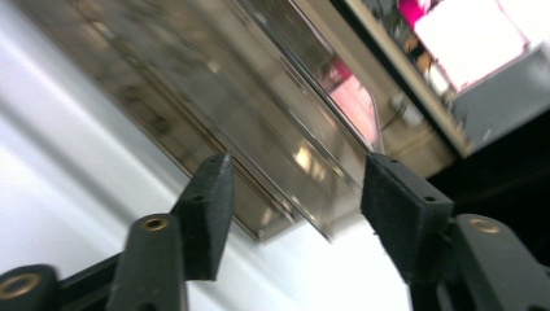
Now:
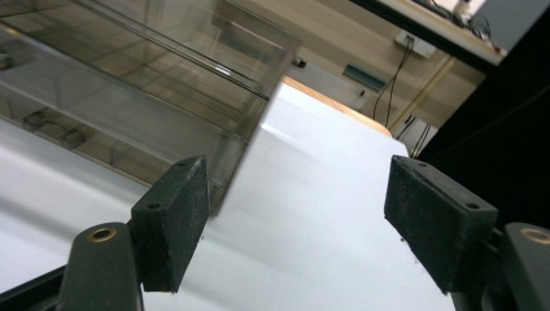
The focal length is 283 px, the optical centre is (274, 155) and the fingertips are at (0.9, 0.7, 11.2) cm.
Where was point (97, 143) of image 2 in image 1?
[177, 140]
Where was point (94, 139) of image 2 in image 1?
[175, 134]
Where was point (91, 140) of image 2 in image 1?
[172, 135]
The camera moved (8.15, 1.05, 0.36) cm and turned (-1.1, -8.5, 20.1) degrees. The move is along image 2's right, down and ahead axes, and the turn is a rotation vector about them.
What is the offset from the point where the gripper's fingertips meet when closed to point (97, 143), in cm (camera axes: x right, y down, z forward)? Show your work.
Same point in image 1: (177, 140)
Lens distortion: small
Corrected for the turn = (177, 140) rotated by (1.1, 8.5, -20.1) degrees = (221, 161)
Disparity in x = 221 - 97 = 124 px
Pixels from centre = 221 - 274 = -53 px
Depth = (focal length * move right - pixels from centre * move ahead) / disparity = (283 * 8.15 - (-53) * 0.36) / 124 = (2306.45 - (-19.08)) / 124 = 2325.53 / 124 = 18.8 cm
Right of the camera = (x - centre x) * depth / focal length = (97 - 274) * 18.8 / 283 = -11.8 cm
Down from the camera = (y - centre y) * depth / focal length = (143 - 155) * 18.8 / 283 = -0.8 cm
Offset = (right, down, depth) - fingertips = (-11.8, -0.8, 18.8) - (0.9, 0.7, 11.2) = (-12.7, -1.5, 7.6) cm
Between the fingers? no
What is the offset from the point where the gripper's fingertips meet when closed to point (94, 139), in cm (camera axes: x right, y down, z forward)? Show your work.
Same point in image 1: (175, 134)
Lens distortion: small
Corrected for the turn = (175, 134) rotated by (1.1, 8.5, -20.1) degrees = (217, 156)
Disparity in x = 217 - 94 = 123 px
Pixels from centre = 217 - 274 = -57 px
Depth = (focal length * move right - pixels from centre * move ahead) / disparity = (283 * 8.15 - (-57) * 0.36) / 123 = (2306.45 - (-20.52)) / 123 = 2326.97 / 123 = 18.9 cm
Right of the camera ~ -12.2 cm
Down from the camera ~ -1.1 cm
Offset = (right, down, depth) - fingertips = (-12.2, -1.1, 18.9) - (0.9, 0.7, 11.2) = (-13.1, -1.8, 7.7) cm
Between the fingers? no
